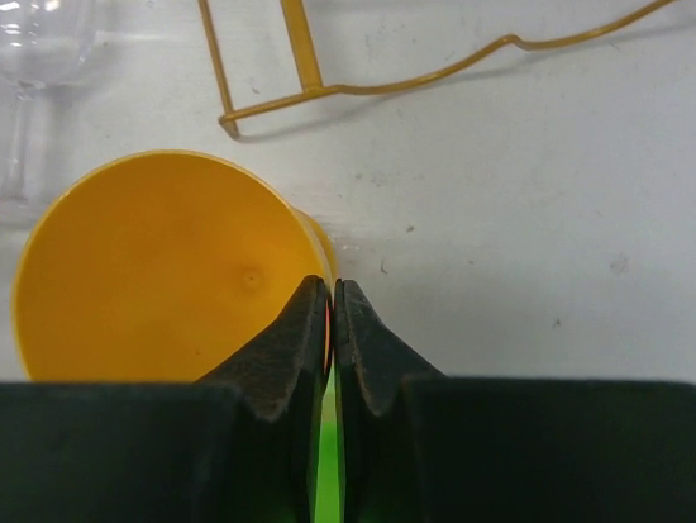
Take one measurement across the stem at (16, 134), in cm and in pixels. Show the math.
Actual size: about 7.4 cm
Edge pixels: (11, 199), (21, 87)
Size in pixels = sqrt((21 - 11)^2 + (199 - 87)^2) = 112 px
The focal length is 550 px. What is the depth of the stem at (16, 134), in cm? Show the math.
Distance = focal length * actual size / size in pixels = 550 * 7.4 / 112 = 36.3 cm
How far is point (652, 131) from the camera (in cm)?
34.6
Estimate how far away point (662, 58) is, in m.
0.350
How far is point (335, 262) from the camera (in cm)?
34.5
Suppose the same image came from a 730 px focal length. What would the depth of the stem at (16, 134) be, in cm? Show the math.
Distance = focal length * actual size / size in pixels = 730 * 7.4 / 112 = 48.2 cm
